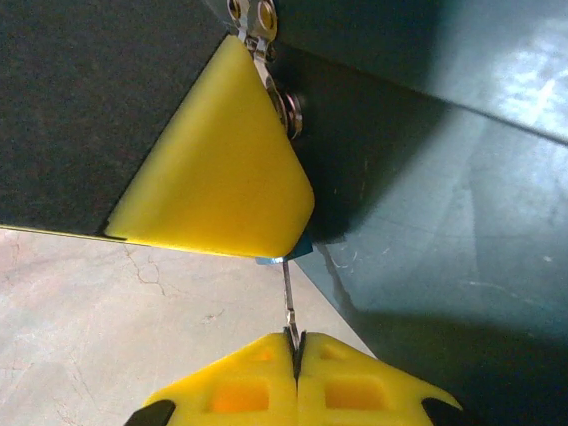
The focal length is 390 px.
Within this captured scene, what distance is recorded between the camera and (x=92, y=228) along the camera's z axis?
54mm

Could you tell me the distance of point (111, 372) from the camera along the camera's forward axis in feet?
0.615

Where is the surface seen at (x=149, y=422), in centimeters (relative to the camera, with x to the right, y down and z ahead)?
(-2.0, 3.2, 6.0)

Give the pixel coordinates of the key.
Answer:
(290, 308)

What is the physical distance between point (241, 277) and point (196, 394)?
12.3 cm

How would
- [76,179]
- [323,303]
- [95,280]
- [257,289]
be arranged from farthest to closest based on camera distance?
[95,280]
[257,289]
[323,303]
[76,179]

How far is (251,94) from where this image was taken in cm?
6.2

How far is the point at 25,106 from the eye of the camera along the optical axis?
48 mm

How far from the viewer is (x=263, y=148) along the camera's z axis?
0.068m

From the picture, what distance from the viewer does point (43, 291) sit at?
25.8cm

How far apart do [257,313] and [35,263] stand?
0.668ft

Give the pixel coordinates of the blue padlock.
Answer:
[278,259]

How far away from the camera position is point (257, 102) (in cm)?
6.3

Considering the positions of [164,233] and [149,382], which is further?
[149,382]

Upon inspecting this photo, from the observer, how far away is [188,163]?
0.056m

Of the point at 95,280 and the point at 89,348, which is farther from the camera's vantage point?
the point at 95,280

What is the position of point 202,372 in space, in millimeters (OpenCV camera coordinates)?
(-15, 30, 74)

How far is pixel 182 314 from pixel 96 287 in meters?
0.077
